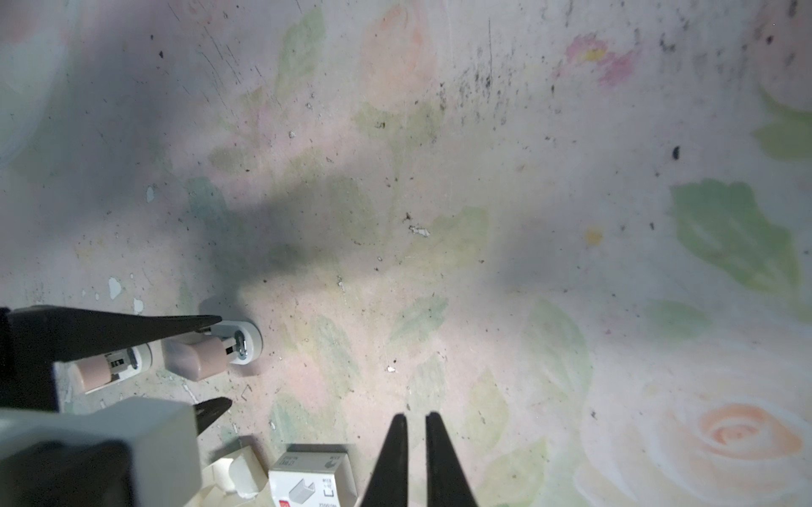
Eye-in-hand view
(1) Gripper fingertips — closer to the sleeve near [308, 483] or the stapler near [210, 351]?
Solution: the sleeve
